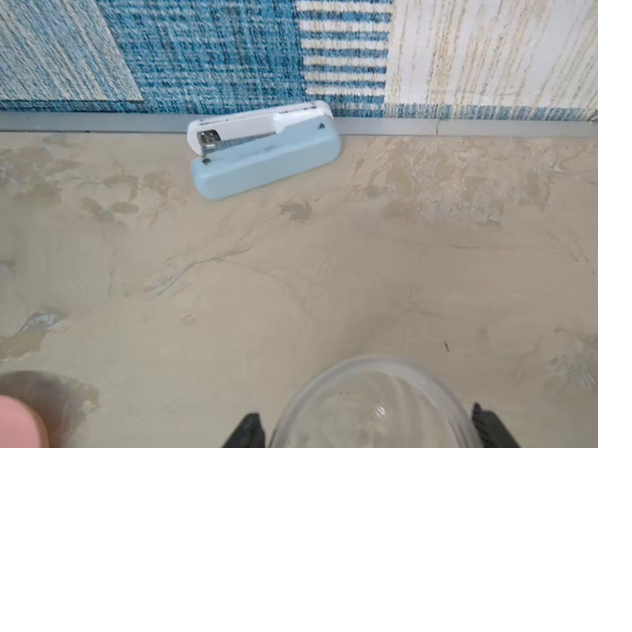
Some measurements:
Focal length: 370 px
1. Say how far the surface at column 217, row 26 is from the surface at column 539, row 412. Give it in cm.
32.7 cm
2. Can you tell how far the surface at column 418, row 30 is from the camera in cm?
27.7 cm
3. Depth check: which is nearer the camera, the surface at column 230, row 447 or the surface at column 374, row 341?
the surface at column 230, row 447
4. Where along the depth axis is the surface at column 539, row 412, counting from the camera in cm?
18.8 cm
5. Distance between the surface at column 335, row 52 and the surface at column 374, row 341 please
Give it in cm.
21.2 cm
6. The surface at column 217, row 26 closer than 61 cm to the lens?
yes
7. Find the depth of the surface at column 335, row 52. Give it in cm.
30.3 cm
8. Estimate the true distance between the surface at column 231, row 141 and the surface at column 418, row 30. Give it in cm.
16.1 cm
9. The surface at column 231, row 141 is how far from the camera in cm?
28.7 cm
